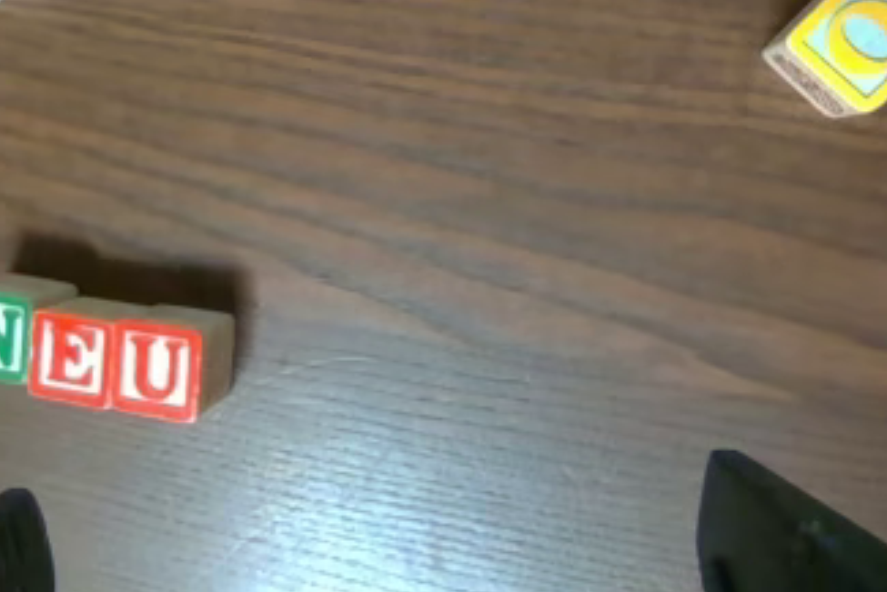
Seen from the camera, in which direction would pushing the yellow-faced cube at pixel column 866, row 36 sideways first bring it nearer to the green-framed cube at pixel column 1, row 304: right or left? Left.
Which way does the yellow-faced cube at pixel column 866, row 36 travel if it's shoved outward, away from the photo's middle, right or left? Right.
